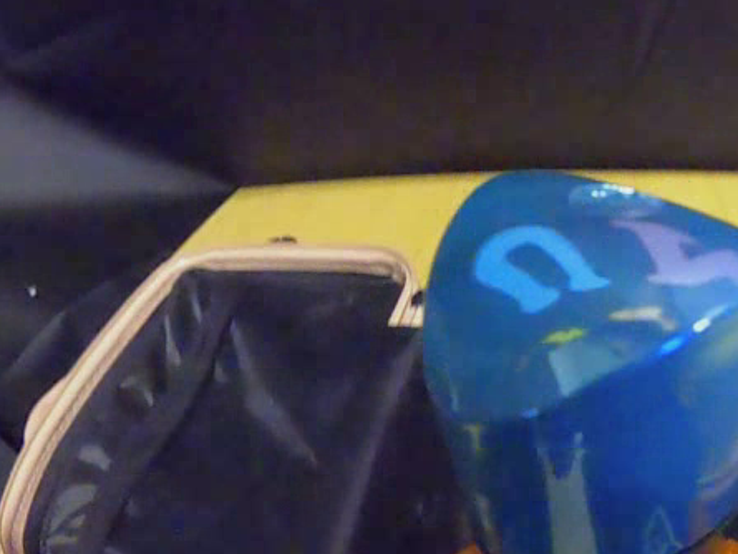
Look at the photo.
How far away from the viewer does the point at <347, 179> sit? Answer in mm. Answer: 552
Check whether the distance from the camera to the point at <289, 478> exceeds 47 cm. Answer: no
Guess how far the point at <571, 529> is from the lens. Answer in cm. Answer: 6.2
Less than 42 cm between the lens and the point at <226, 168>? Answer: no
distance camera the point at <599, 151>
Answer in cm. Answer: 41.1
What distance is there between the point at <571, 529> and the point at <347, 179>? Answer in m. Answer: 0.516
